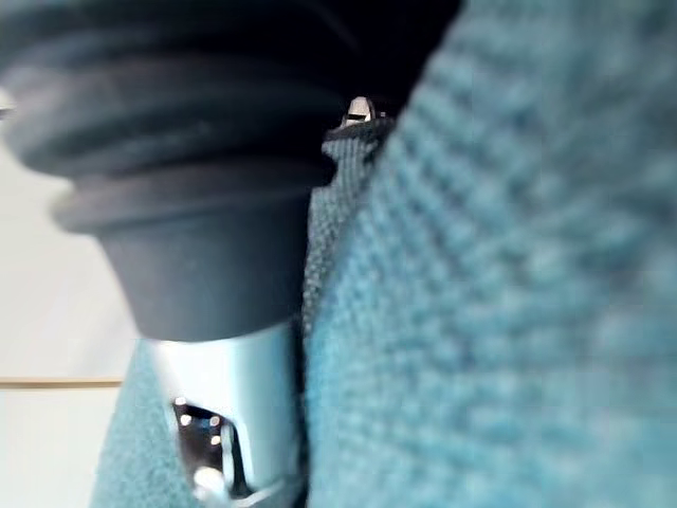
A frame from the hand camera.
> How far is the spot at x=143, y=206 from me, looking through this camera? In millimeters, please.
It's about 83 millimeters away.
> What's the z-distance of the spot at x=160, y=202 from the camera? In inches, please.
Depth: 3.2 inches.
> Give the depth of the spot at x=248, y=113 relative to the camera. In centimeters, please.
Roughly 7.4 centimeters from the viewpoint.
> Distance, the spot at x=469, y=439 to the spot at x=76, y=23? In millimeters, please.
Looks like 111 millimeters.
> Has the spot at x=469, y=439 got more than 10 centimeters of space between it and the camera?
Nope.
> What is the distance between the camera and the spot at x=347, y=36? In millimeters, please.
I'd say 69 millimeters.
